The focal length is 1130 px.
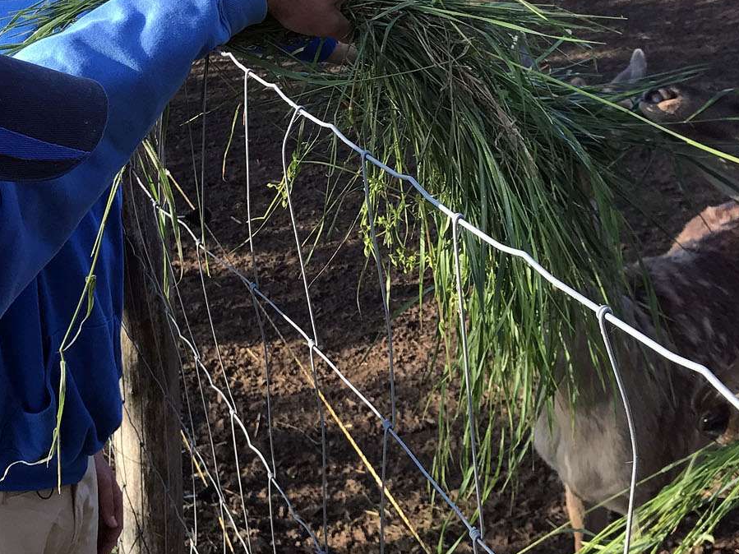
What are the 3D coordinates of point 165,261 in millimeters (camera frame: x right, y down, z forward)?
(-519, -40, 2899)

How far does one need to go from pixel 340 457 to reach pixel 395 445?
11.4 inches

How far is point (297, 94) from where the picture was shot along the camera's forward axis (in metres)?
2.60

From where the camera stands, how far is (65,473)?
262 cm

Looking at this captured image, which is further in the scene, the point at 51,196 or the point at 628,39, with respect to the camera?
the point at 628,39

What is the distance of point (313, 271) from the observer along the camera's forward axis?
6714mm

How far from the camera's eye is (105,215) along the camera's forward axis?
2218mm

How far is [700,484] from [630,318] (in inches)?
43.3

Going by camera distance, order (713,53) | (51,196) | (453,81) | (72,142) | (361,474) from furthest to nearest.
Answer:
(713,53)
(361,474)
(453,81)
(51,196)
(72,142)

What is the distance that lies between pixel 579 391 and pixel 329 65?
115 centimetres

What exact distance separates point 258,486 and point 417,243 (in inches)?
101

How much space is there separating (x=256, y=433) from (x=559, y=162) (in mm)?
3228

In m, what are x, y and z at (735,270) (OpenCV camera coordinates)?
(1.40, -0.03, 4.33)

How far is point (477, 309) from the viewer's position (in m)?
2.15

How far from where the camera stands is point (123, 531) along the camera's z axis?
326 cm

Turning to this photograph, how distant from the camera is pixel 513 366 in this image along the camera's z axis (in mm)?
2284

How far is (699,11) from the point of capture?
11.6 metres

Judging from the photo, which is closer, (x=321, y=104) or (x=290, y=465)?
(x=321, y=104)

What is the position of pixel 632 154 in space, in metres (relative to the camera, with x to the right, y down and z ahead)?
(0.62, -0.29, 2.65)

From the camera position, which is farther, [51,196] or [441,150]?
[441,150]

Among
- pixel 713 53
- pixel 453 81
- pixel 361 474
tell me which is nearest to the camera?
pixel 453 81

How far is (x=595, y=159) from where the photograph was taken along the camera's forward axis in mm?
2444

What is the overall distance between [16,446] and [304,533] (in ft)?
7.89
